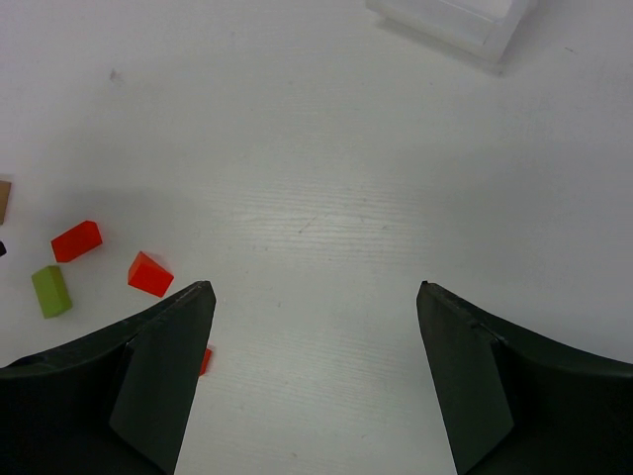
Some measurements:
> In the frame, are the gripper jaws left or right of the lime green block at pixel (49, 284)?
right
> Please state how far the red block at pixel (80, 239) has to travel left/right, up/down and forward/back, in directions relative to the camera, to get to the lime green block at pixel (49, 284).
left by 1.4 inches, then down by 1.8 inches, then forward by 0.2 inches
